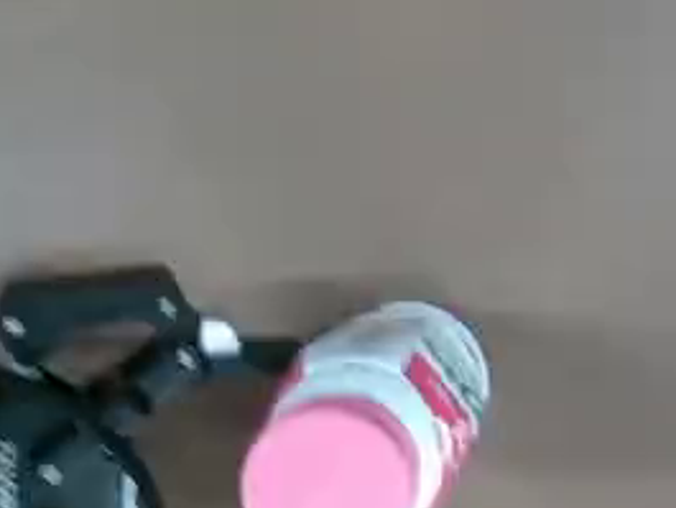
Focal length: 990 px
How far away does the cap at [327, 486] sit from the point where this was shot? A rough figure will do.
21 cm
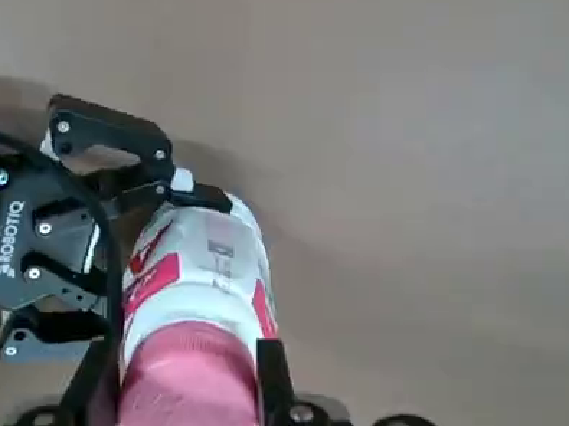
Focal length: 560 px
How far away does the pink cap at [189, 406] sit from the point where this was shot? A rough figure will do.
14 cm
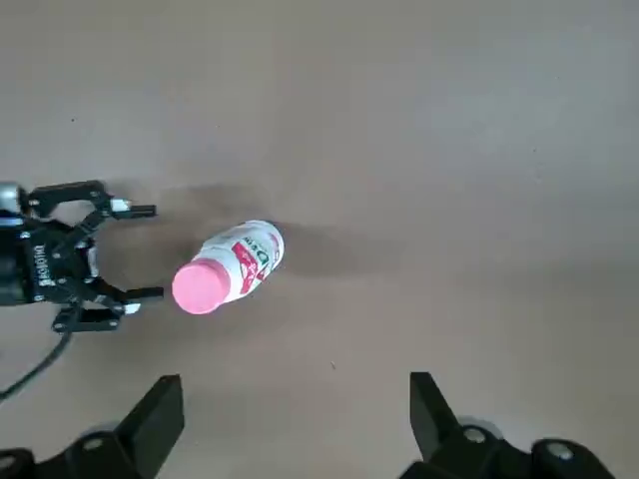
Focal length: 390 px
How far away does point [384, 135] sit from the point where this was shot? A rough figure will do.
45 cm
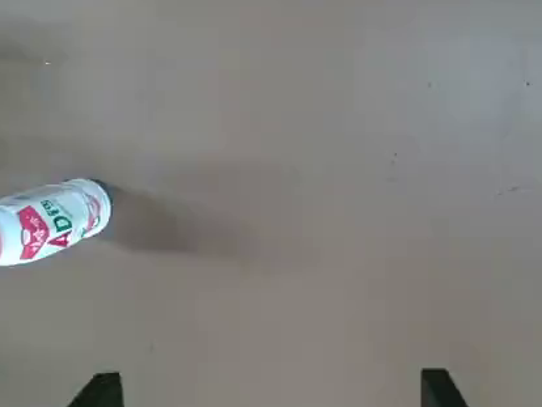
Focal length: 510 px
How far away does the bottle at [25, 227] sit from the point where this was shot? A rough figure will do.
44 cm
